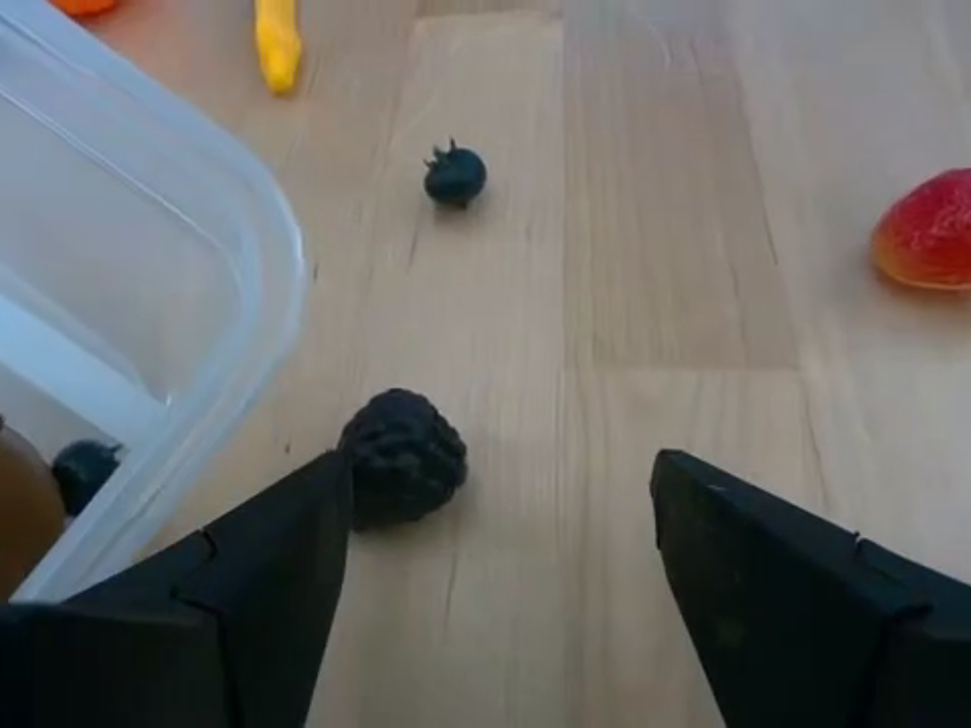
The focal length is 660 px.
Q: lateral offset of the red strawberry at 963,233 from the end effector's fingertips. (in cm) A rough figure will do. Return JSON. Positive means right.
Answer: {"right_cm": 10}
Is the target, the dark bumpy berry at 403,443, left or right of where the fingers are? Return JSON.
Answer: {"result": "left"}
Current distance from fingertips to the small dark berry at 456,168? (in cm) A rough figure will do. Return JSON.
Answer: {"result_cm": 8}
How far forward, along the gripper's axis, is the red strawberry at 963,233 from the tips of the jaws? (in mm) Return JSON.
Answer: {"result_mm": 33}
